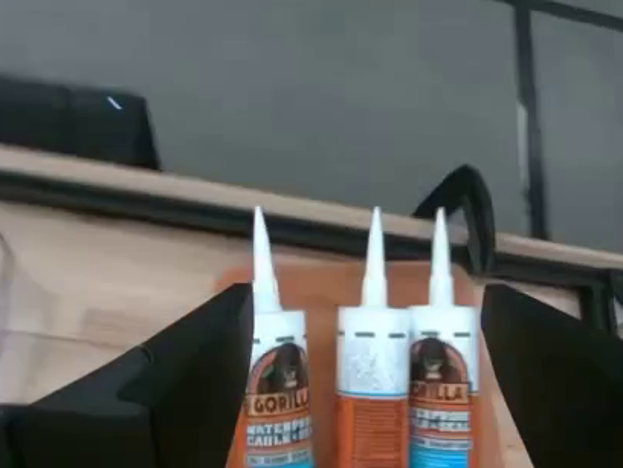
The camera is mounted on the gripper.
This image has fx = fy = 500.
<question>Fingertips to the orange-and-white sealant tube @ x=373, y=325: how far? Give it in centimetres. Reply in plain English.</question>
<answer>From the fingertips, the distance to the orange-and-white sealant tube @ x=373, y=325 comes to 21.9 centimetres.</answer>
